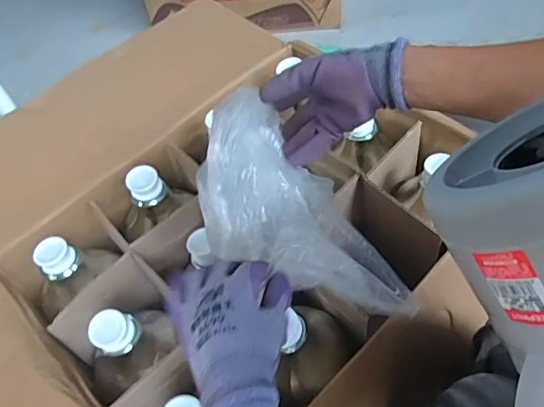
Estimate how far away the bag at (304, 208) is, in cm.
48.0
